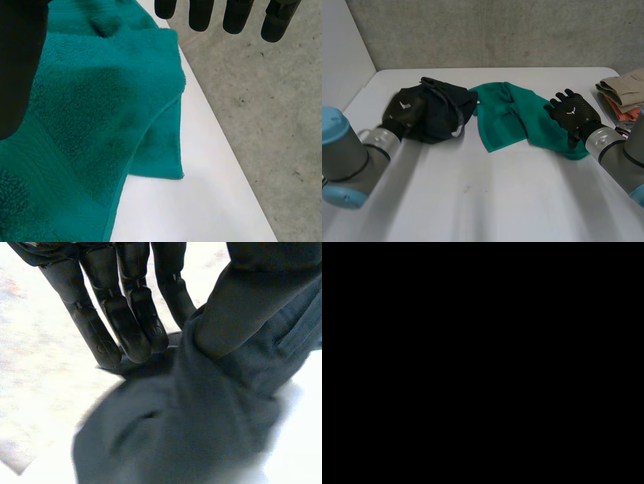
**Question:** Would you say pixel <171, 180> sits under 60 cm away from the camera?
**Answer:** yes

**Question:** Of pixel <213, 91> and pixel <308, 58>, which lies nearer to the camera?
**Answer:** Between pixel <213, 91> and pixel <308, 58>, the one closer to the camera is pixel <308, 58>.

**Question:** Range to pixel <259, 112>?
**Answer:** Pixel <259, 112> appears at a camera distance of 60.6 cm.

